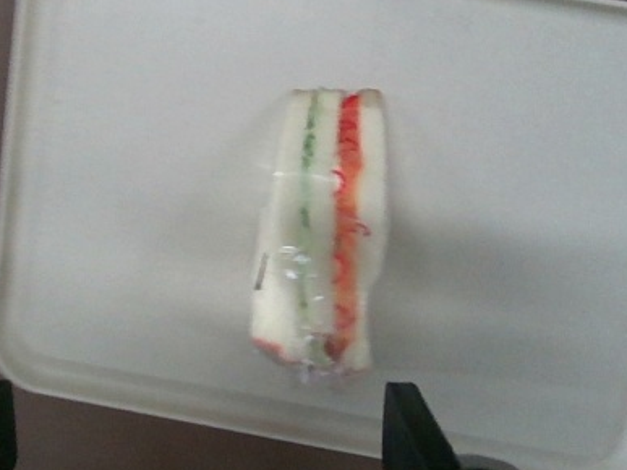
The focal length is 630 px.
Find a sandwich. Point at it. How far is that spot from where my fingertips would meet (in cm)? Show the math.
Where the fingertips would meet: at (204, 391), depth ≈ 16.3 cm
Sandwich: at (323, 232), depth ≈ 29.2 cm
Ahead = object depth − fingertip depth = 29.2 − 16.3 = 12.9 cm
Right of the fingertips ≈ 4.6 cm
Down from the fingertips ≈ -3.3 cm
Distance = √(ahead² + right² + down²) = √(12.9² + 4.6² + (-3.3)²) = 14.1 cm
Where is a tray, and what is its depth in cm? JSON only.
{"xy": [135, 117], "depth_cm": 33.7}
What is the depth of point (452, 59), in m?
0.32
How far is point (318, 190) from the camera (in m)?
0.29
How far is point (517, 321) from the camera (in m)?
0.34
